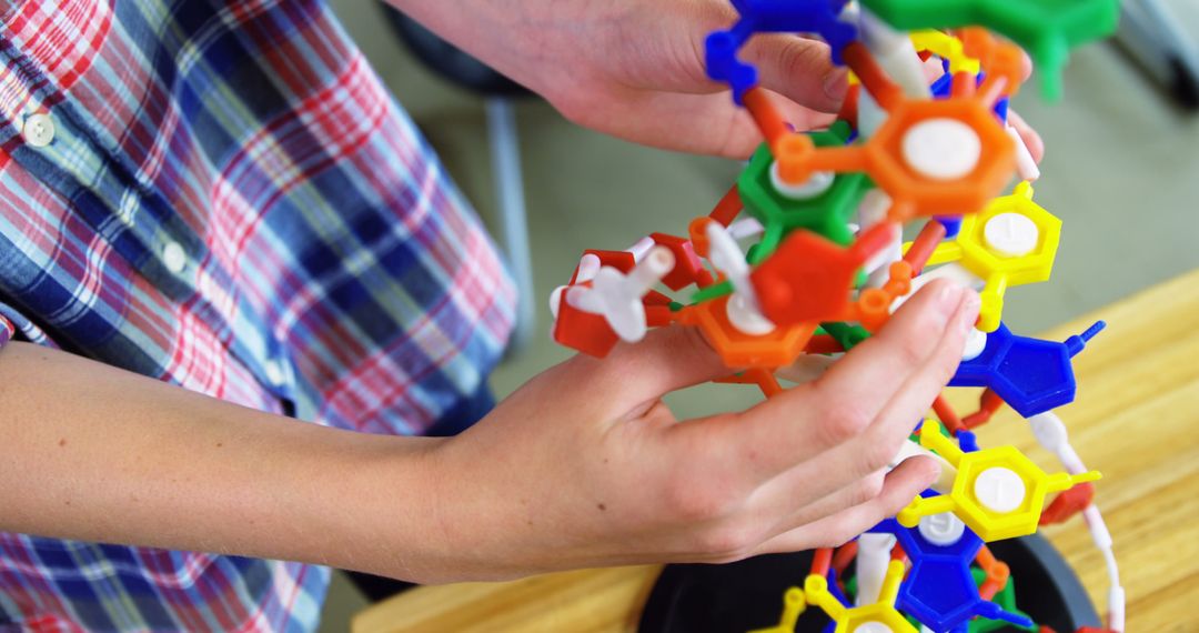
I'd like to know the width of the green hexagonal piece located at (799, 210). Something like 31 mm.
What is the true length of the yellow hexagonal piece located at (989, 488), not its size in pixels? Maybe 60 mm.
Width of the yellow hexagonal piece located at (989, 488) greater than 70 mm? No.
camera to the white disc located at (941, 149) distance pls The camera is 372 mm from the white disc located at (941, 149).
